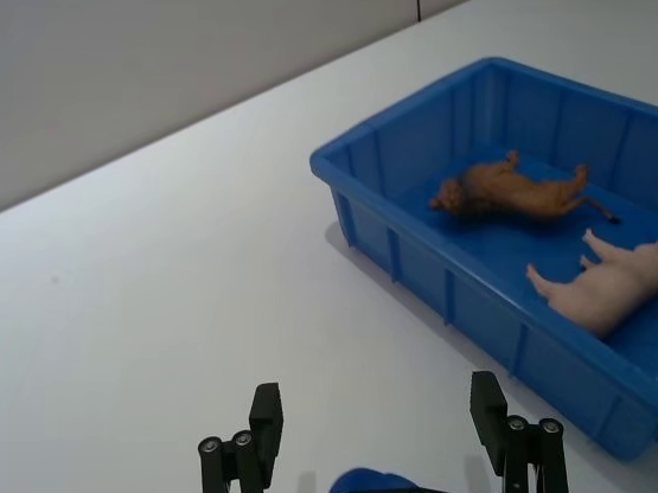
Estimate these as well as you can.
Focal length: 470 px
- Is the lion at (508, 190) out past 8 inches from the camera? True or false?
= true
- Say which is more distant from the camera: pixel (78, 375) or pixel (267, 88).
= pixel (267, 88)
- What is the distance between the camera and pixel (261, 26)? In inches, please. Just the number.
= 19.5
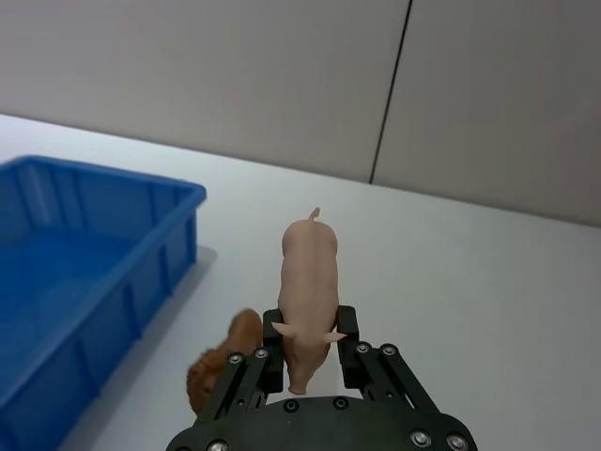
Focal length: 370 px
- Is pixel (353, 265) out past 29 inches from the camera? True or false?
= false
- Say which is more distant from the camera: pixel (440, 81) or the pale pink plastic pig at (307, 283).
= pixel (440, 81)
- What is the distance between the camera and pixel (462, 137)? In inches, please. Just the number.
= 19.9
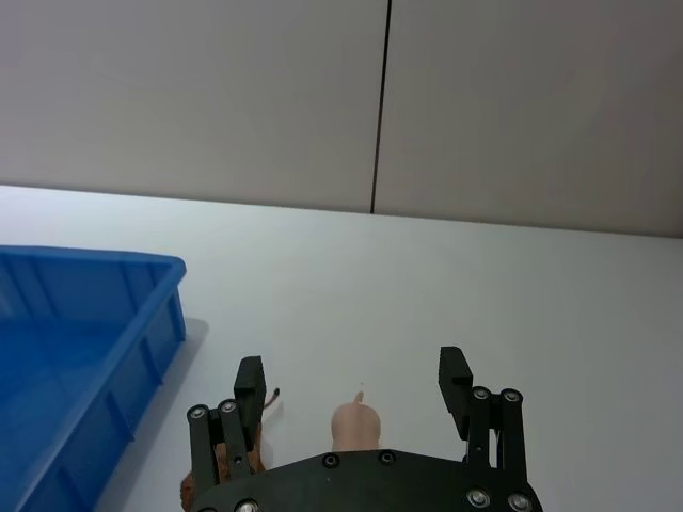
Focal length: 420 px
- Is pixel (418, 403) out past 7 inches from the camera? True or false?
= true
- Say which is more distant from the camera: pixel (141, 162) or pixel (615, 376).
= pixel (141, 162)
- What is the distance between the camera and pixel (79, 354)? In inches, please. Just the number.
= 13.6
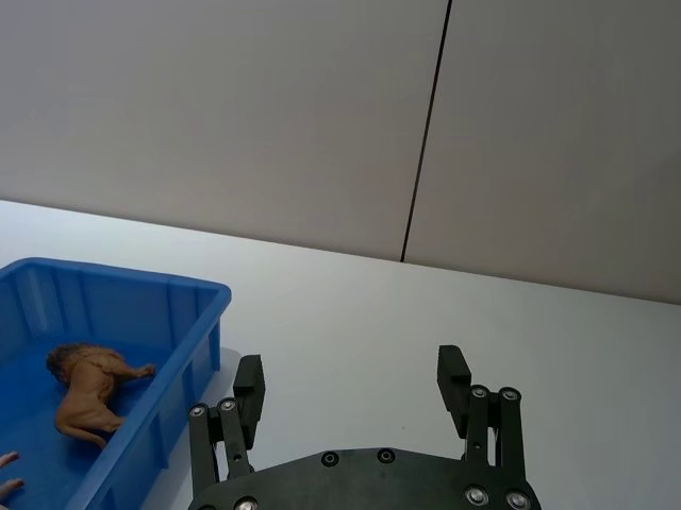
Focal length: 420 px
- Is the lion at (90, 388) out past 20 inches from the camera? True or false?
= false
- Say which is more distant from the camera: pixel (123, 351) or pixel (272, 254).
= pixel (272, 254)
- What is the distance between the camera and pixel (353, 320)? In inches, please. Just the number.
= 17.7
